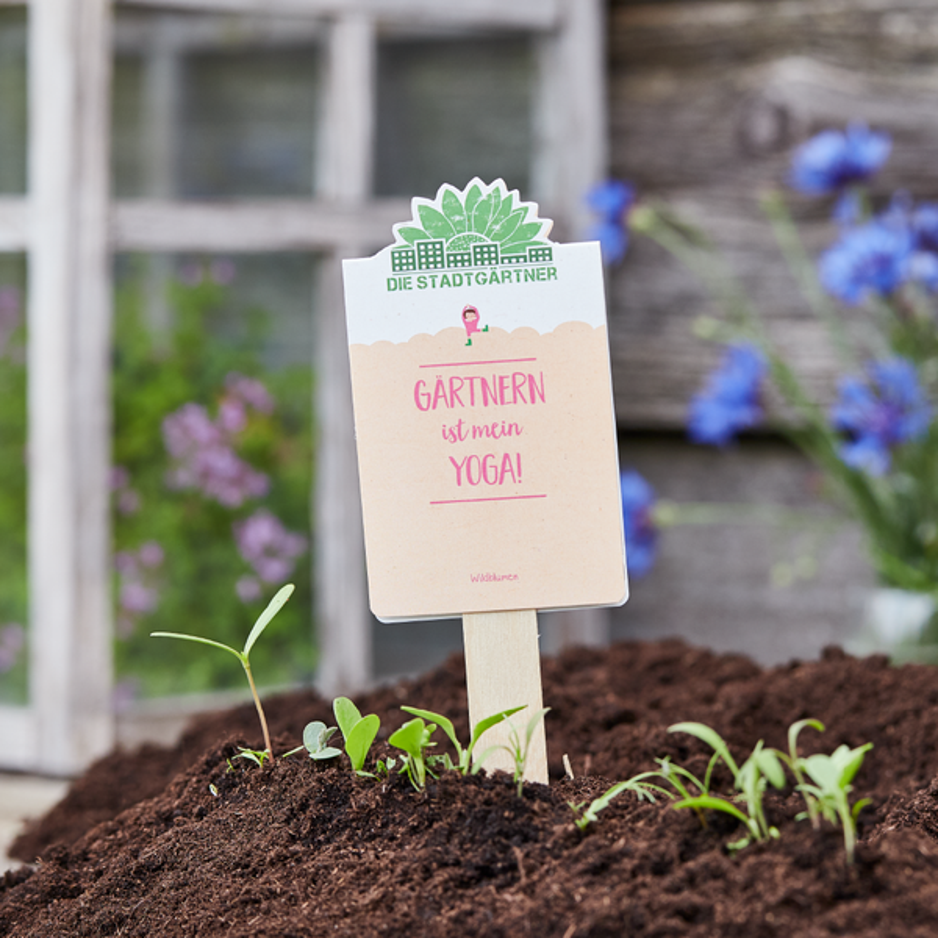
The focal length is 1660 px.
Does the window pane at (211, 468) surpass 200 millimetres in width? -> no
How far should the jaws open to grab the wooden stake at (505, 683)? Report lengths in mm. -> 18 millimetres
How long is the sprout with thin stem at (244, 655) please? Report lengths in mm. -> 42 millimetres
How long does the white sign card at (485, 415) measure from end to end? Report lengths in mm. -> 104 millimetres
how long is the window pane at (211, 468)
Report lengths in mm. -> 204 millimetres
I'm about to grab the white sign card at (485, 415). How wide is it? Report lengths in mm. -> 62 millimetres
